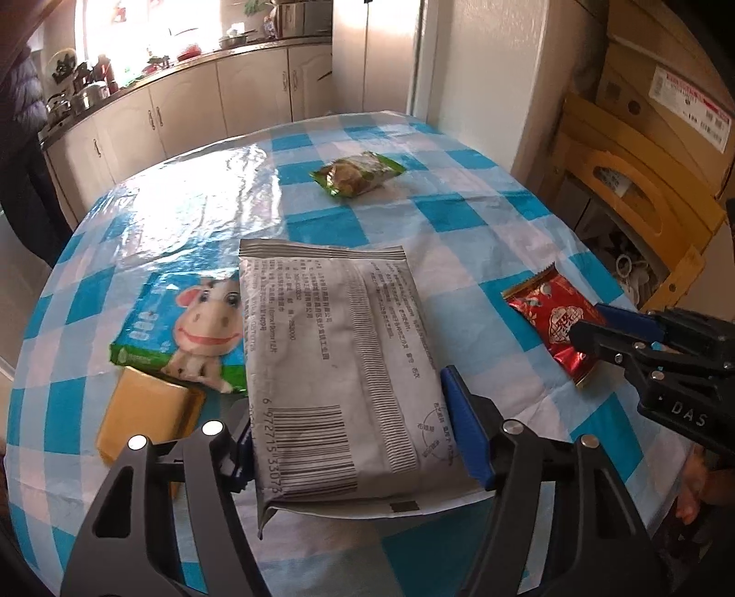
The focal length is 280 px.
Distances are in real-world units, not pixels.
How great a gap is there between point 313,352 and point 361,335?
0.02m

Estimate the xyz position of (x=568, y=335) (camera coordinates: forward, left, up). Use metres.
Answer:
(0.134, -0.121, -0.021)

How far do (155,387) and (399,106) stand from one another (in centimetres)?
83.2

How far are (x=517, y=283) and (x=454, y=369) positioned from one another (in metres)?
0.11

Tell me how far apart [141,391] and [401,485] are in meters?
0.13

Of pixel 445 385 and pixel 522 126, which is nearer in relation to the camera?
pixel 445 385

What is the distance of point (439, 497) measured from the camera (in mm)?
85

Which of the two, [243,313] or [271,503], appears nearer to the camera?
[271,503]

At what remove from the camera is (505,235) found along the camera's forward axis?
0.702 feet

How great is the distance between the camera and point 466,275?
18.1 cm

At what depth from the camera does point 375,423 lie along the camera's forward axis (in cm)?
9.0

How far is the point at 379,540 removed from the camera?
0.08 metres

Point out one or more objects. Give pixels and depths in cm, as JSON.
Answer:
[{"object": "green snack packet", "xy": [359, 175], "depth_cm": 23.3}, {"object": "red packet", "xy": [547, 312], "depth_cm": 14.7}, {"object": "blue-checked tablecloth", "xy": [460, 216], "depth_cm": 22.8}, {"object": "large grey printed packet", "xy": [340, 349], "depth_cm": 10.7}, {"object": "tan block", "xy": [143, 409], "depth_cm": 10.2}, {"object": "cow-print packet", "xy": [193, 326], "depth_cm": 12.7}]

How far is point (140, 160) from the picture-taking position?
1.12m

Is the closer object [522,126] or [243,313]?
[243,313]

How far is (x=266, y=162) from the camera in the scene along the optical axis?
0.967 feet

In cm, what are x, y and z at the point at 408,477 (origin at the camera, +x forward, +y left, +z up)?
(8.2, -1.5, -6.1)

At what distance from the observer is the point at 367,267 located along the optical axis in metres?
0.14
